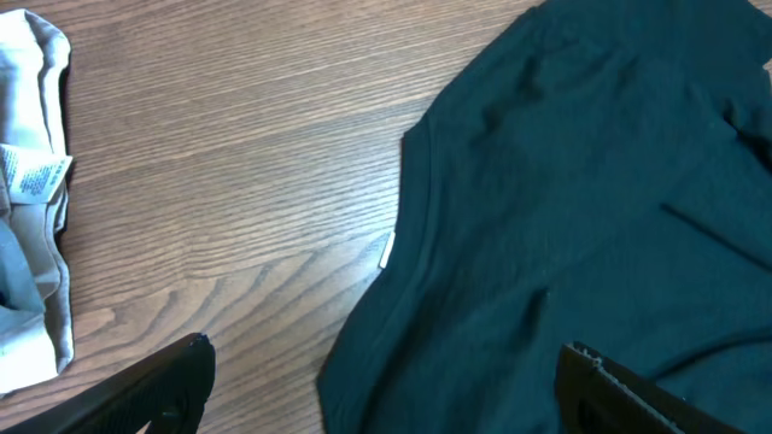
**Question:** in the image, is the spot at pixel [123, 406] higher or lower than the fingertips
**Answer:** lower

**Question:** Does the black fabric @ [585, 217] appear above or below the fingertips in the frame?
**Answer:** above

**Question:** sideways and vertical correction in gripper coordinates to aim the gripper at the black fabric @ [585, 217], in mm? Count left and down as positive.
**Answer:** [-144, 52]

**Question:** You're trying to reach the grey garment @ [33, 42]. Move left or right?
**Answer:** left

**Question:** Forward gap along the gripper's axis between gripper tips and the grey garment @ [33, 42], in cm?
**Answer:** 21.3

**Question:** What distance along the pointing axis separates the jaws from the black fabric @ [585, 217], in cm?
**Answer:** 18.3

